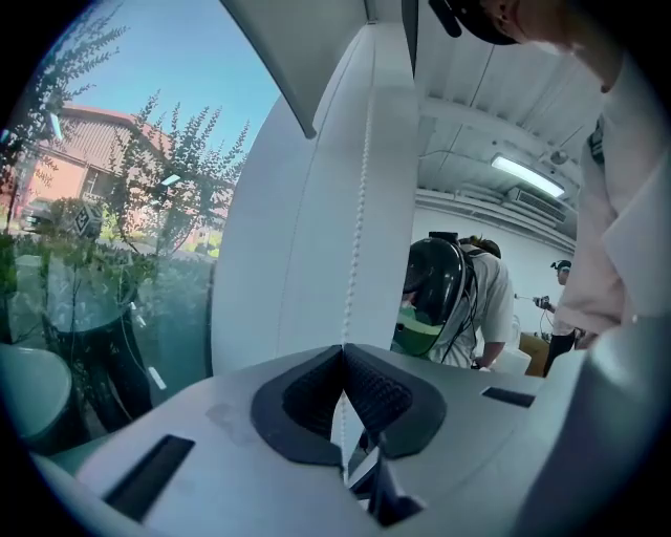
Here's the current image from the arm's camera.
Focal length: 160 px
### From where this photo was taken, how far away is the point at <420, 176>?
210.8 cm

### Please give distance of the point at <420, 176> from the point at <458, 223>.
99.7 cm

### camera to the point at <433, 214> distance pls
230.8 cm

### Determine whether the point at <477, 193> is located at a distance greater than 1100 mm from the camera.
yes

